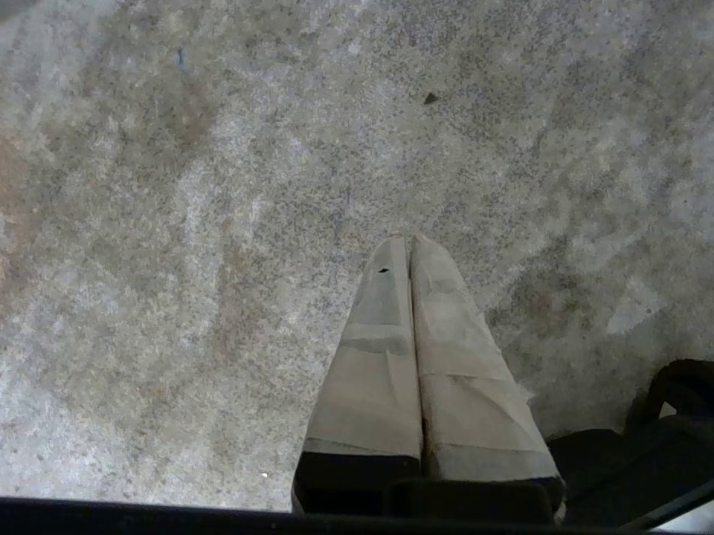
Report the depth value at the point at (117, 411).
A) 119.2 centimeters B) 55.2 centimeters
B)
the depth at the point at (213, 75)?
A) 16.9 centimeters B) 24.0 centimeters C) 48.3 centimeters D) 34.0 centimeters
C)
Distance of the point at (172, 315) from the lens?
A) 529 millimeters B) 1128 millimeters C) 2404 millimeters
A)
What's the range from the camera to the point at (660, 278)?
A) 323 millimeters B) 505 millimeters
B)
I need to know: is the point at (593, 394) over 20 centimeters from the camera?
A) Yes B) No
A)
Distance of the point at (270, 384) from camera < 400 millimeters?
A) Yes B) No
B)
